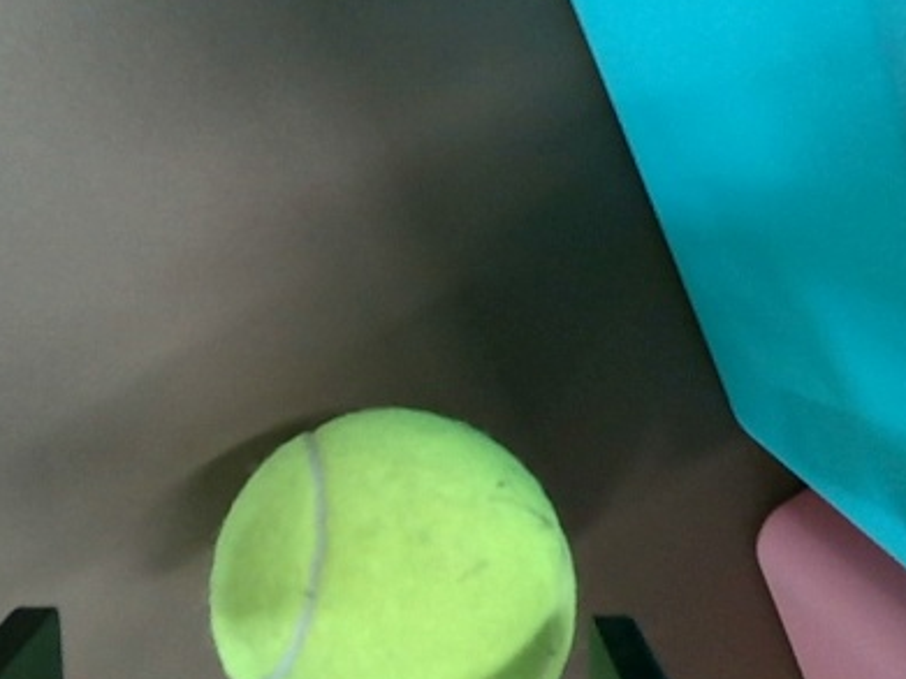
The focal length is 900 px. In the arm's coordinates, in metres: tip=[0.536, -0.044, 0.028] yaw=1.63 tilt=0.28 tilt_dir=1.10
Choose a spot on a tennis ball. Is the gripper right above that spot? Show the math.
Tennis ball: at (390, 594)
Going straight down, the gripper lands at: (331, 633)
Error right in the picture ≈ 0.006 m
Error up in the picture ≈ 0.021 m
Picture right, in the arm's axes = (cos(yaw), sin(yaw)) = (cos(1.63), sin(1.63)) = (-0.059, 0.998)
Picture up, in the arm's axes = (-sin(yaw), cos(yaw)) = (-0.998, -0.059)
Move = error right * picture right + error up * picture up = 0.006 * (-0.059, 0.998) + 0.021 * (-0.998, -0.059) = (-0.021, 0.005) m
Goal = tip + move = (0.536, -0.044) + (-0.021, 0.005) = (0.515, -0.039) m
Length of the move = sqrt((-0.021)^2 + 0.005^2) = 0.022 m
Lined up (within 0.02 m)? 0.022 >= 0.02, so no
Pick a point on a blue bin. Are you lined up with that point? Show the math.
Blue bin: at (756, 142)
Going straight down, the gripper lands at: (331, 633)
Error right in the picture ≈ 0.063 m
Error up in the picture ≈ 0.088 m
Picture right, in the arm's axes = (cos(yaw), sin(yaw)) = (cos(1.63), sin(1.63)) = (-0.059, 0.998)
Picture up, in the arm's axes = (-sin(yaw), cos(yaw)) = (-0.998, -0.059)
Move = error right * picture right + error up * picture up = 0.063 * (-0.059, 0.998) + 0.088 * (-0.998, -0.059) = (-0.092, 0.058) m
Goal = tip + move = (0.536, -0.044) + (-0.092, 0.058) = (0.444, 0.014) m
Length of the move = sqrt((-0.092)^2 + 0.058^2) = 0.109 m
Lined up (within 0.02 m)? 0.109 >= 0.02, so no
